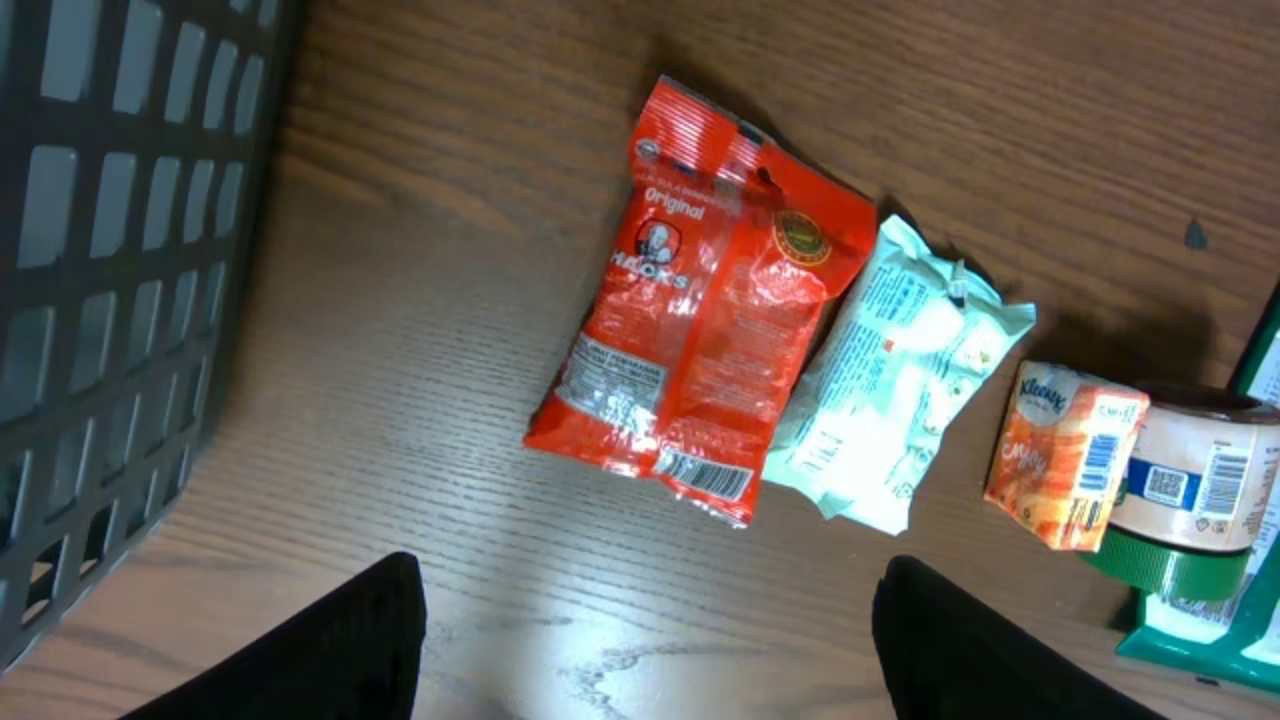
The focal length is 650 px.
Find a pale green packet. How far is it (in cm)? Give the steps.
Position in the image: (927, 331)
Edges: (816, 500), (963, 265)
Size in pixels = √((963 - 816)² + (500 - 265)²) = 277 px
Actual size ≈ 12.7 cm
Depth = focal length · actual size / size in pixels = 650 · 12.7 / 277 = 29.8 cm
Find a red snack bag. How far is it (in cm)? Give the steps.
Position in the image: (745, 241)
Edges: (647, 475), (770, 141)
Size in pixels = √((770 - 647)² + (475 - 141)²) = 356 px
Actual size ≈ 15.0 cm
Depth = focal length · actual size / size in pixels = 650 · 15.0 / 356 = 27.4 cm
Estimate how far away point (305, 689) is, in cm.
6.6
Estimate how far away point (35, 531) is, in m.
0.166
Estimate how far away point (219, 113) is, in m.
0.199
